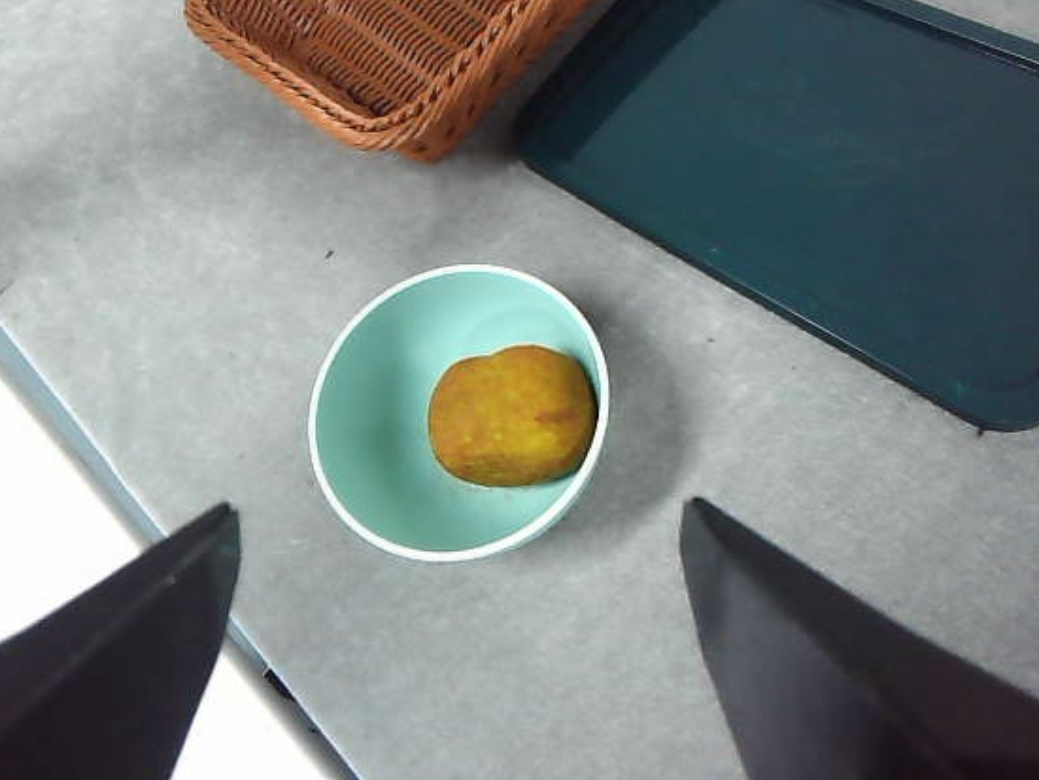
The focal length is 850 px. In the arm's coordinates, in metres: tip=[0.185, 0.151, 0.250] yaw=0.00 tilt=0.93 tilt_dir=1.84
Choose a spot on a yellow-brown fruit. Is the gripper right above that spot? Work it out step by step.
Yellow-brown fruit: at (514, 414)
Where the gripper would land: (661, 701)
Offset right in the image ≈ -0.037 m
Offset up in the image ≈ 0.093 m
Image right, in the arm's axes = (cos(yaw), sin(yaw)) = (cos(0.00), sin(0.00)) = (1.000, 0.000)
Image up, in the arm's axes = (-sin(yaw), cos(yaw)) = (0.000, 1.000)
Move = offset right × image right + offset up × image up = -0.037 × (1.000, 0.000) + 0.093 × (0.000, 1.000) = (-0.037, 0.093) m
Target = tip + move = (0.185, 0.151) + (-0.037, 0.093) = (0.148, 0.244) m
Length of the move = √((-0.037)² + 0.093²) = 0.100 m
Lined up (within 0.02 m)? 0.100 ≥ 0.02, so no
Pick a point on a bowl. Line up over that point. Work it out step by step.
Bowl: at (359, 422)
Where the gripper would land: (661, 701)
Offset right in the image ≈ -0.108 m
Offset up in the image ≈ 0.104 m
Image right, in the arm's axes = (cos(yaw), sin(yaw)) = (cos(0.00), sin(0.00)) = (1.000, 0.000)
Image up, in the arm's axes = (-sin(yaw), cos(yaw)) = (0.000, 1.000)
Move = offset right × image right + offset up × image up = -0.108 × (1.000, 0.000) + 0.104 × (0.000, 1.000) = (-0.108, 0.104) m
Target = tip + move = (0.185, 0.151) + (-0.108, 0.104) = (0.077, 0.255) m
Length of the move = √((-0.108)² + 0.104²) = 0.150 m
Lined up already (within 0.02 m)? 0.150 ≥ 0.02, so no
